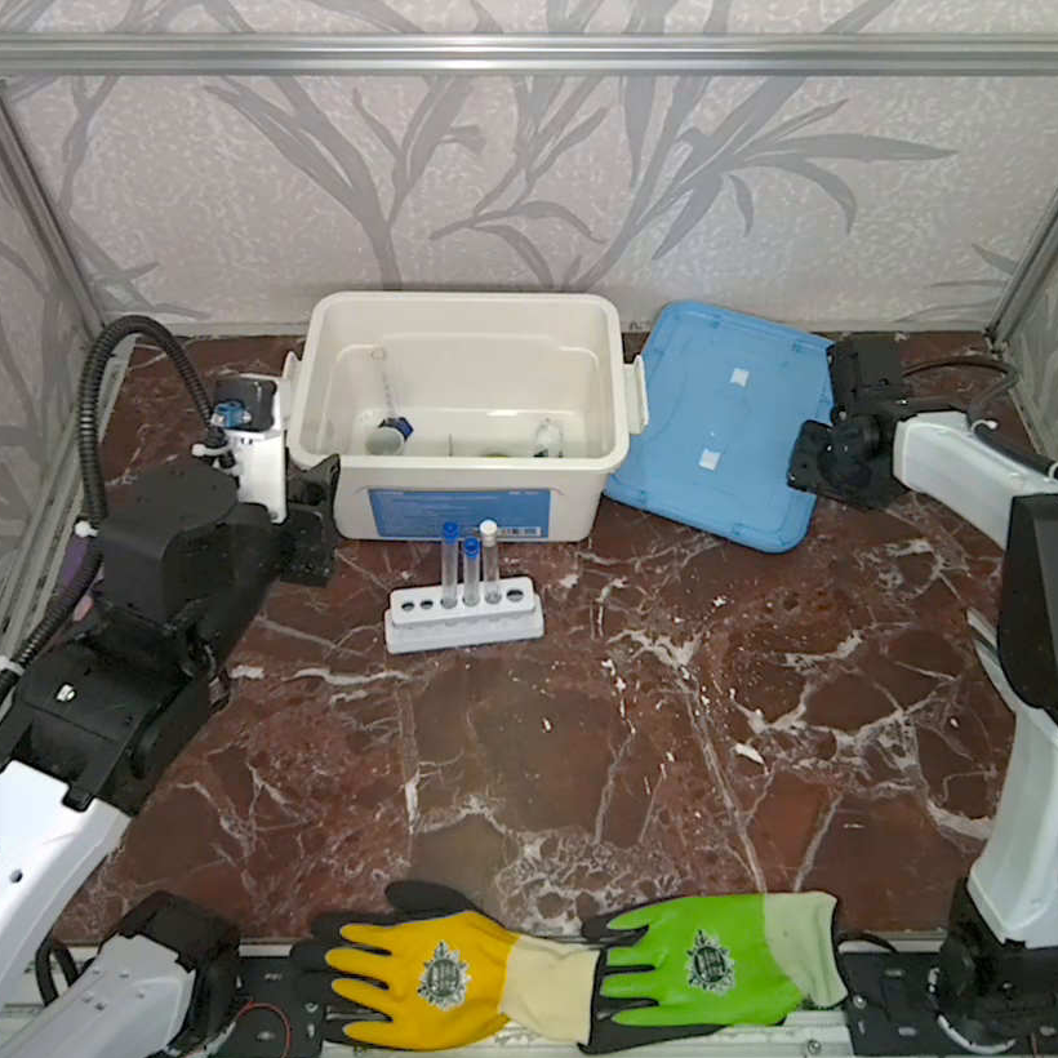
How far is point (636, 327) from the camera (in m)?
1.28
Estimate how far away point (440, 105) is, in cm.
104.6
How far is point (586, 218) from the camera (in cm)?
116.4
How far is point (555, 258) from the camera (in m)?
1.21
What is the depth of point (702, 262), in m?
1.22
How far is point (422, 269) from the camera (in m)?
1.22
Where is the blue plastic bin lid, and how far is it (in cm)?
(729, 396), 117.7 cm
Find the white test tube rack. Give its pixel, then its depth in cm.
(418, 622), 94.6 cm
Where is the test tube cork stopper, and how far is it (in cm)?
(488, 528), 86.2 cm
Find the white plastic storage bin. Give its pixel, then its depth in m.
(423, 416), 1.138 m
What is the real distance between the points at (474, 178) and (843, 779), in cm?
74.8
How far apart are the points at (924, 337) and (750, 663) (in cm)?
56.1
